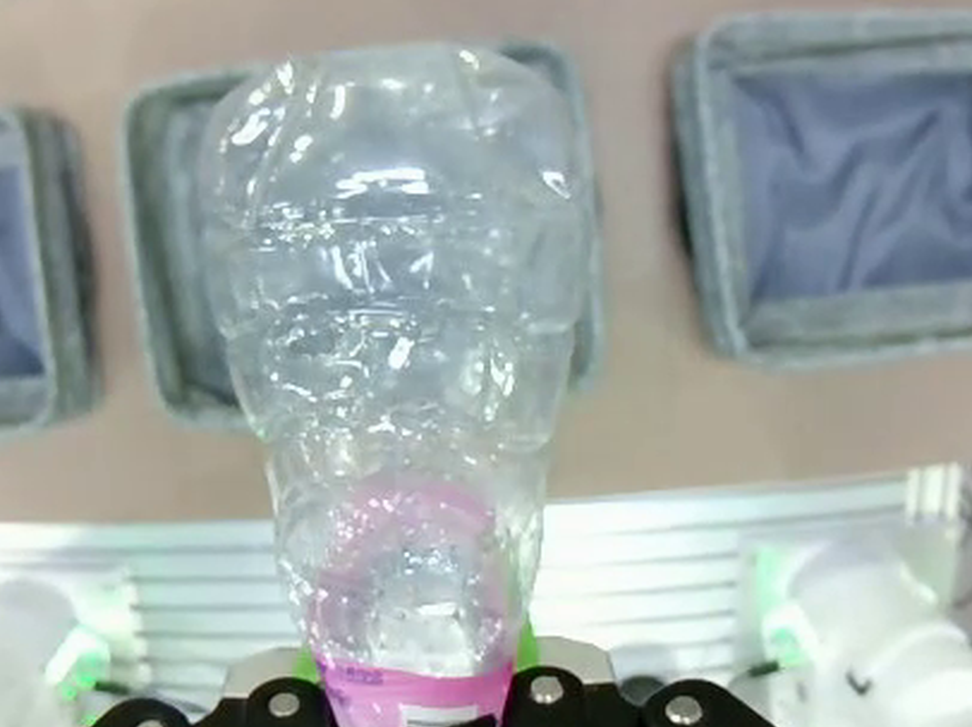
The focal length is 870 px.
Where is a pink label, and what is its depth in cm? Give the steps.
Position in the image: (422, 699)
Edges: (333, 705), (500, 707)
Span in pixels = sqrt((500 - 333)**2 + (707 - 705)**2) = 167 px
Physical span ~ 2.2 cm
Distance = focal length * physical span / span in pixels = 870 * 2.2 / 167 = 11.5 cm
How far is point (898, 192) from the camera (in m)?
0.550
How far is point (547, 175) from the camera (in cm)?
11.3
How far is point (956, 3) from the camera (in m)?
0.526
